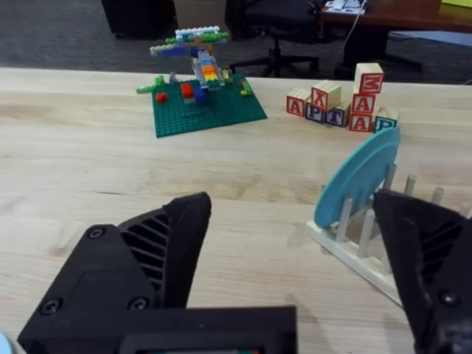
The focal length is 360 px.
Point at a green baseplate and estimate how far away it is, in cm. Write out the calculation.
Pixel: (229, 108)
Endpoints: (154, 112), (254, 94)
Span in pixels = sqrt((254 - 154)^2 + (112 - 94)^2) = 102 px
Real span ≈ 15.7 cm
Depth = focal length * real span / span in pixels = 360 * 15.7 / 102 = 55.4 cm
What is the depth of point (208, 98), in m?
0.58
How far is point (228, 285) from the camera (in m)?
0.32
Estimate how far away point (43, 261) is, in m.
0.34
